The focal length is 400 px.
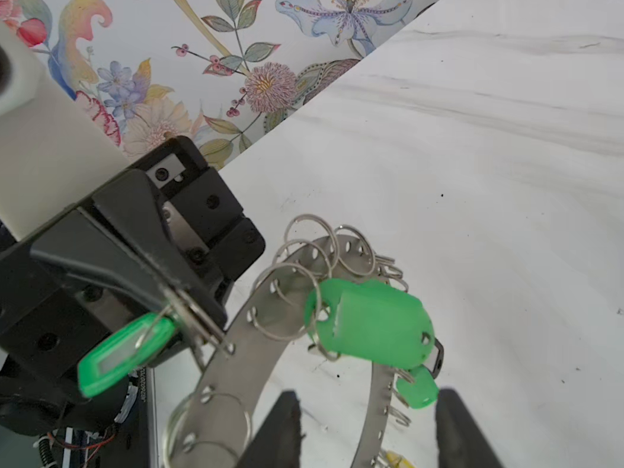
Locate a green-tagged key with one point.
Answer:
(125,353)

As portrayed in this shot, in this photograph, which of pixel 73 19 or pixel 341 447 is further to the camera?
pixel 73 19

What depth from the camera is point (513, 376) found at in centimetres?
30.1

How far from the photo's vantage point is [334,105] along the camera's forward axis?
592 mm

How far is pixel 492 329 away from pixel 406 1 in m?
0.546

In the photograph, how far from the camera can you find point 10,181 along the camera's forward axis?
167mm

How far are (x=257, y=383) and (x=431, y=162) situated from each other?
372 mm

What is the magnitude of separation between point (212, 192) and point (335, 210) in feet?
0.970

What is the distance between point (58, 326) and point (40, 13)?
519 millimetres

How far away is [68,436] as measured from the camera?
51.2 centimetres

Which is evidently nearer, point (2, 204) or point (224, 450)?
point (224, 450)

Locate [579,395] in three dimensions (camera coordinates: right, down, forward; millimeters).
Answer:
(191, 107, 273)

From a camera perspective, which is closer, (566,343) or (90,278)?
(90,278)

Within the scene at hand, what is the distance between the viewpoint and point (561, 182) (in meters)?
0.348

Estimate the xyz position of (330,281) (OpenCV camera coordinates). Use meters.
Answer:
(0.007, 0.013, 0.128)

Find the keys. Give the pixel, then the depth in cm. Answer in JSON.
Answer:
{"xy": [368, 323], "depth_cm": 12.5}

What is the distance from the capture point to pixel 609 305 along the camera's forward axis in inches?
11.18

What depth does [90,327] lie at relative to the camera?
0.181 metres

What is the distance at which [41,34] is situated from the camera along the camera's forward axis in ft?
1.772
